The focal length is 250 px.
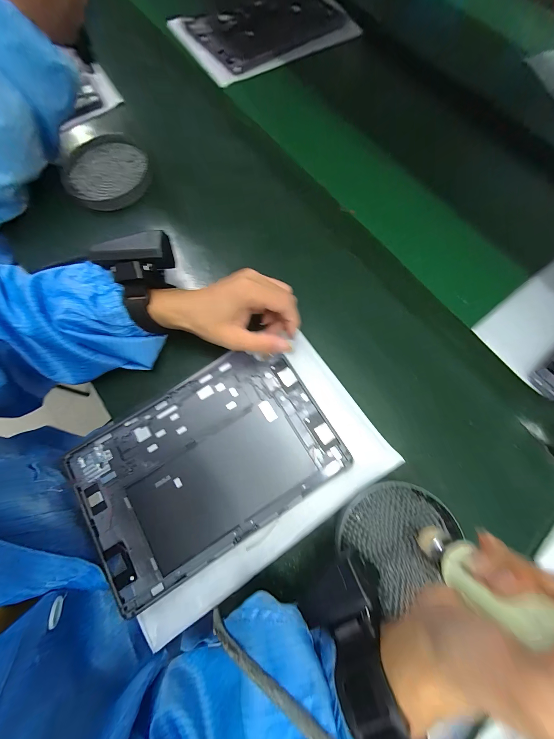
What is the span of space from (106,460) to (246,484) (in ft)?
0.491

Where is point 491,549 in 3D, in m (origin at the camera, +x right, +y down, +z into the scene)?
(0.133, 0.112, 0.158)

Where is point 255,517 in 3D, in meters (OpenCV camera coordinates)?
(-0.021, 0.145, 0.249)

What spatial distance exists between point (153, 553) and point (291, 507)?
140 mm

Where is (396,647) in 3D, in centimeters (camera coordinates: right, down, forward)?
(7.4, 17.1, 15.6)

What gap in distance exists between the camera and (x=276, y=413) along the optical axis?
277mm

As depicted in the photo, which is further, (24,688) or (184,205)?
(184,205)

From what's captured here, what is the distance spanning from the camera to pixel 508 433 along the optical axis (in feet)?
0.880

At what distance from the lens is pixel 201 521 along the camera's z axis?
251mm

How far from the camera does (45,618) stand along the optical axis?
7.70 inches

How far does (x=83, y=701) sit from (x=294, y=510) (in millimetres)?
219

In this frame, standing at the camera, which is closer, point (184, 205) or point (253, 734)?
point (253, 734)

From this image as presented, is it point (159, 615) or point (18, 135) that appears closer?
point (159, 615)

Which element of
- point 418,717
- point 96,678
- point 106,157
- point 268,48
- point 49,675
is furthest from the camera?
point 268,48

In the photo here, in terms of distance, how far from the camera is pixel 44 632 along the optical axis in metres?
0.192

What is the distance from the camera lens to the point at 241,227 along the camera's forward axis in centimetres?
45.5

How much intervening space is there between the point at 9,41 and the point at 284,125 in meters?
0.538

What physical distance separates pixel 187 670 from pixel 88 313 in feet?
1.113

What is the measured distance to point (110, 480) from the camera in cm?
26.1

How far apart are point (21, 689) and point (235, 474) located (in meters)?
0.185

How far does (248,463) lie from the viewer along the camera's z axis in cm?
26.8

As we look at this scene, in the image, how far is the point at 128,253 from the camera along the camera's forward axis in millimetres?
231

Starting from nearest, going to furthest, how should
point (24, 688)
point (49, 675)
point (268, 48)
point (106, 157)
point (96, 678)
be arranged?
1. point (24, 688)
2. point (49, 675)
3. point (96, 678)
4. point (106, 157)
5. point (268, 48)
